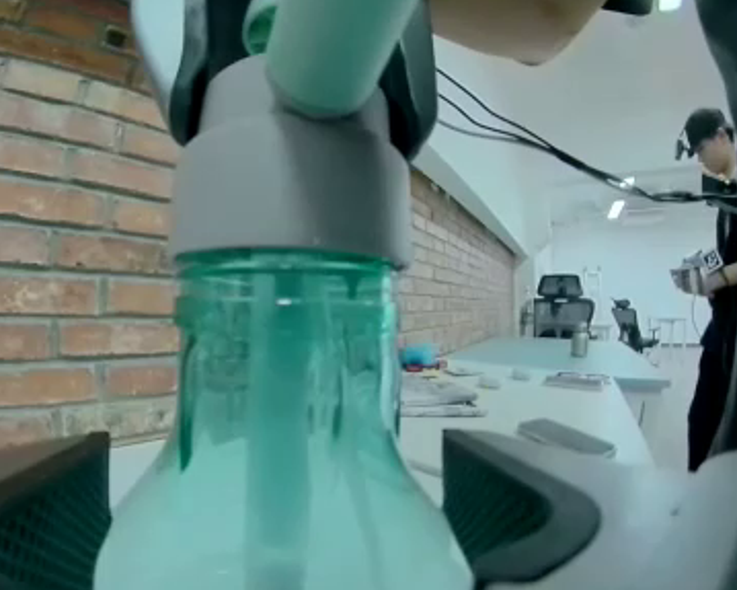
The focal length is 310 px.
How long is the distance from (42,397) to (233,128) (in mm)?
431

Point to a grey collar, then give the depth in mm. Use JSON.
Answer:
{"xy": [294, 181], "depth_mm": 58}

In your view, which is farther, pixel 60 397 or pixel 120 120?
pixel 120 120

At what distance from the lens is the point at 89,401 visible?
0.28m

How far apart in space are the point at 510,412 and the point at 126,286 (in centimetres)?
70.5

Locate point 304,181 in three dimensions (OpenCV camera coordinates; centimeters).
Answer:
(-1.2, -2.3, 5.8)

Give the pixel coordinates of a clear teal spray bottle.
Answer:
(280, 582)

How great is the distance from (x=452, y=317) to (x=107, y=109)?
1.36 meters

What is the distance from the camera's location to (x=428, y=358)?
98.1 cm

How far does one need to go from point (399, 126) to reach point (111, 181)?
0.43m

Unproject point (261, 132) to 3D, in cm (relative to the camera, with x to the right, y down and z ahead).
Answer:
(-2.0, -3.3, 5.6)

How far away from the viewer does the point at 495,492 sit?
3.36 inches

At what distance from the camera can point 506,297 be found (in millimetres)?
2484

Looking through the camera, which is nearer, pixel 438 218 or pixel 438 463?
pixel 438 463

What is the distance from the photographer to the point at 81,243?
0.28 meters

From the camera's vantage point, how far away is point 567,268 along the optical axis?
13.212 ft

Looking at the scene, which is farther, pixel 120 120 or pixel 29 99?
pixel 120 120

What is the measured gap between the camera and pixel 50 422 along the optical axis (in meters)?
0.24

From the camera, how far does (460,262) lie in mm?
1507
